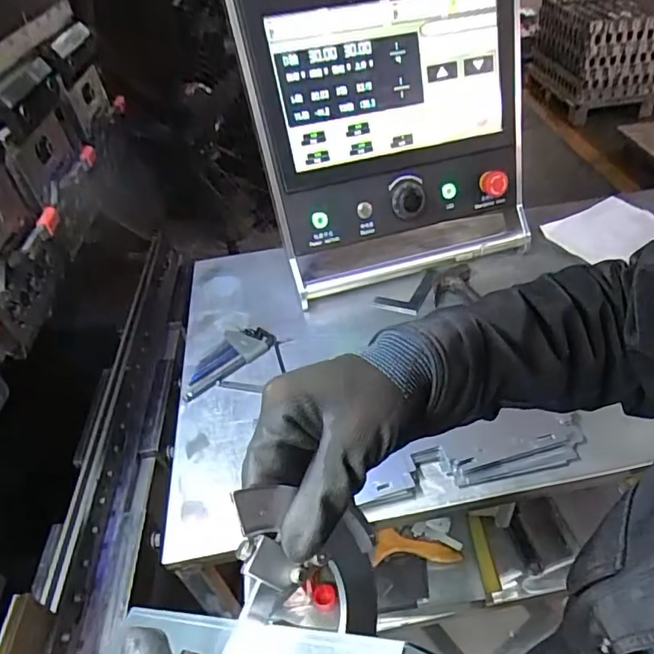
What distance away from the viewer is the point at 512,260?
979 millimetres

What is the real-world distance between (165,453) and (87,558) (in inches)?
8.44

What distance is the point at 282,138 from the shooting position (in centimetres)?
84.9

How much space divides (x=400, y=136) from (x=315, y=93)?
0.15 meters

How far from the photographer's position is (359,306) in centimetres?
94.1

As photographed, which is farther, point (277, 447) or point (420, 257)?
point (420, 257)

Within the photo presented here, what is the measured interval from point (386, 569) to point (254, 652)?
720 millimetres

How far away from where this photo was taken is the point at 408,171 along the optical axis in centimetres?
89.8

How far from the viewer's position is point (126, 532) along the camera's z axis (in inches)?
26.91

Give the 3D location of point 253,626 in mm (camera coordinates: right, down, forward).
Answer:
(-36, 147, 251)

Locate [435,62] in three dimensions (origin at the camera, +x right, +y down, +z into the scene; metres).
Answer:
(0.170, -0.392, 0.850)

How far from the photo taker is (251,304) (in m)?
0.98

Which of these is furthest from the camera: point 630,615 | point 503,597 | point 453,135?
point 453,135

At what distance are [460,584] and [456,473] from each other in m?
0.35

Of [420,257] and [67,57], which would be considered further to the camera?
[420,257]

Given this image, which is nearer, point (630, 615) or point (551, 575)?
point (630, 615)

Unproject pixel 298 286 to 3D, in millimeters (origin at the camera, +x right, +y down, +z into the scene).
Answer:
(-41, -62, 927)

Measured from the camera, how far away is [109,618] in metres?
0.59

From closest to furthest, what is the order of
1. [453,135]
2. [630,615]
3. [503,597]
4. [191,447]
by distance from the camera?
[630,615], [191,447], [503,597], [453,135]

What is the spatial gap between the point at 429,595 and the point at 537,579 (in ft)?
0.61

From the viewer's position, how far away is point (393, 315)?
0.92 metres

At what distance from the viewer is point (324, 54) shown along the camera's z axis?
81.7 centimetres

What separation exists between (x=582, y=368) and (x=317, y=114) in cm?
61.0
